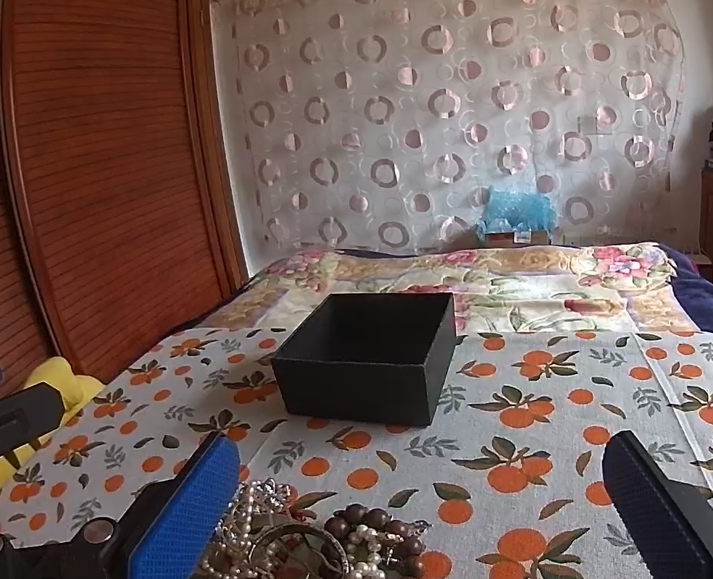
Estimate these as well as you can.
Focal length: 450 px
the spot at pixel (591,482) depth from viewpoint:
0.24 metres
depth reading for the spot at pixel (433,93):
1.97 metres
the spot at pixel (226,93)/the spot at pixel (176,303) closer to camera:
the spot at pixel (176,303)
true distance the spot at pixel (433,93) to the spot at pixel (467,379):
1.91 metres
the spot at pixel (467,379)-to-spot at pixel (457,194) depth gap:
1.75 metres
